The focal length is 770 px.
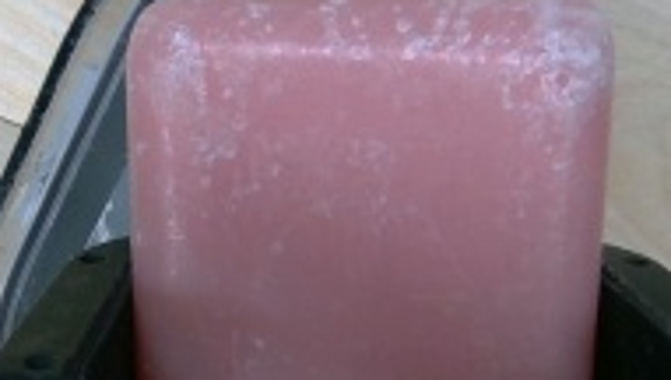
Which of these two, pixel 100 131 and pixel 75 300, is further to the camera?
pixel 100 131

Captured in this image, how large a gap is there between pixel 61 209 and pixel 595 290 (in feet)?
0.354

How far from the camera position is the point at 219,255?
3.13 inches

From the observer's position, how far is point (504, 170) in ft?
0.254

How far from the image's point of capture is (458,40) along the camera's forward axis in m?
0.076

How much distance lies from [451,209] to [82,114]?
0.093 m

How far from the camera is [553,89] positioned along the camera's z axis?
7.6cm

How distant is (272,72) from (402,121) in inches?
0.54

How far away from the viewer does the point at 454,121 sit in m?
0.077

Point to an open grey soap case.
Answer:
[43,184]

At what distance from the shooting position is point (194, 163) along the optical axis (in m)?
0.078

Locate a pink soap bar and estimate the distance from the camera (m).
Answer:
(367,262), 0.079 m

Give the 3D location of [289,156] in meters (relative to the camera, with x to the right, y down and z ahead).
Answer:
(-0.005, -0.003, 0.078)

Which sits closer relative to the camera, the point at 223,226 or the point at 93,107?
the point at 223,226

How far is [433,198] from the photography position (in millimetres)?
78

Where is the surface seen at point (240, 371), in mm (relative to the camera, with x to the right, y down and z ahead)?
(-10, 20, 81)

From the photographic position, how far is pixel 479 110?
3.01 inches

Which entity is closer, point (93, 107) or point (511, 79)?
point (511, 79)
